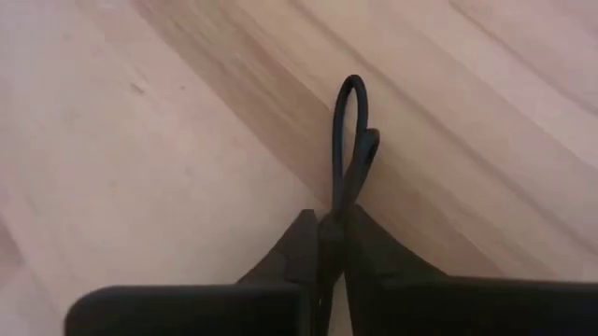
distance between the surface at x=36, y=116 and the surface at x=190, y=191: 3.1 inches.
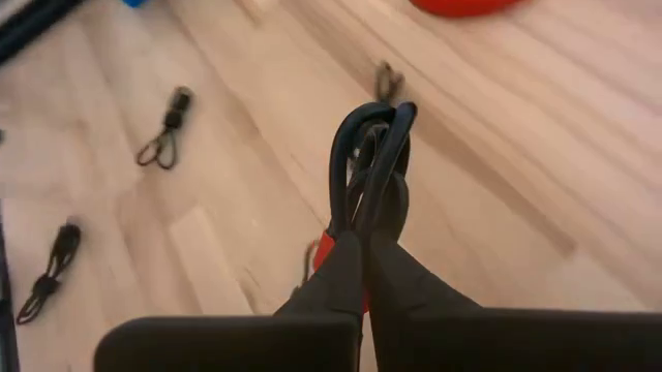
distance between the surface at x=184, y=202 and the surface at x=74, y=270: 5.8 inches.
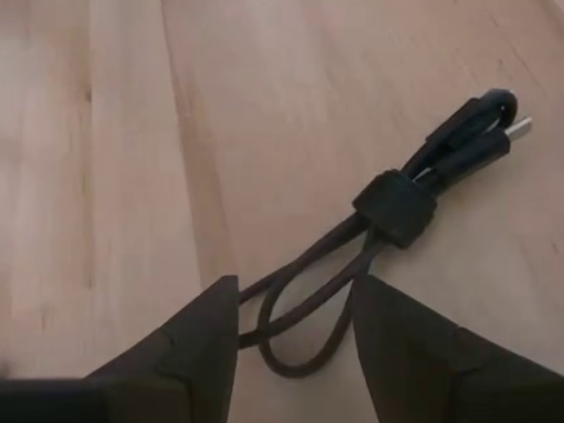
distance between the surface at x=306, y=192 and the surface at x=7, y=58: 8.9 inches.
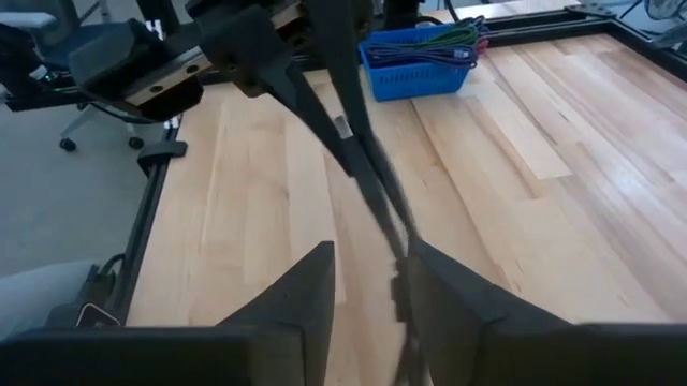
distance between the surface at x=510, y=281 and the surface at x=122, y=92: 12.4 inches.
